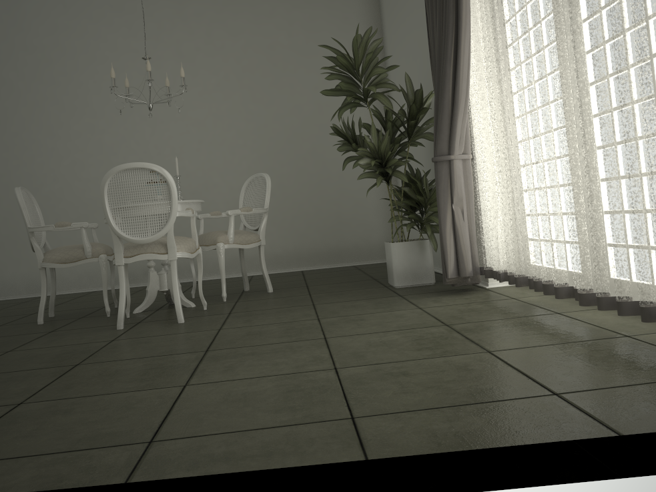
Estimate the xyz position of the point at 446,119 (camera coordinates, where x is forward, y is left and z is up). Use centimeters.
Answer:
(382, -78, 83)

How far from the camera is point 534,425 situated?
1593 millimetres

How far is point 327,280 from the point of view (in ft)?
18.7

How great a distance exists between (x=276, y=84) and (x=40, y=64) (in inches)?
110

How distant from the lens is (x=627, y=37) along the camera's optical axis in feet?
7.05

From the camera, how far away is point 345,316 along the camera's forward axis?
355cm

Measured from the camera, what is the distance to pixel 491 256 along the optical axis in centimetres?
393

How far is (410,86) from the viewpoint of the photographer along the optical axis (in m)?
4.39

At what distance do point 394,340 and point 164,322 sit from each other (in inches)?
73.9

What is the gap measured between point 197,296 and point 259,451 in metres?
3.95

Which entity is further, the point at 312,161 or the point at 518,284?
the point at 312,161

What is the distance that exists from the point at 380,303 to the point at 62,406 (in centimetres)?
220

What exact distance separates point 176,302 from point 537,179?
7.76 feet

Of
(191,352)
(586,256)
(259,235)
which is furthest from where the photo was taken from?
(259,235)

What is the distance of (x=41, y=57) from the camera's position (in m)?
6.81

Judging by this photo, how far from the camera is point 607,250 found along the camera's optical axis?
2.49 metres

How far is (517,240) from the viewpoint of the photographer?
340 cm

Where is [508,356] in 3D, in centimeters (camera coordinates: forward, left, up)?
(231, -69, -42)

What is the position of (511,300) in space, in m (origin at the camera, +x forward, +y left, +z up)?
(3.60, -1.11, -0.32)

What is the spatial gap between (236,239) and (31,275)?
3.39m

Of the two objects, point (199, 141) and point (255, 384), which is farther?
point (199, 141)

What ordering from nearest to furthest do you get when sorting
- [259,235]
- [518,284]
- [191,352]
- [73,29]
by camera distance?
[191,352] < [518,284] < [259,235] < [73,29]

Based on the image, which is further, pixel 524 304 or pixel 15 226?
pixel 15 226
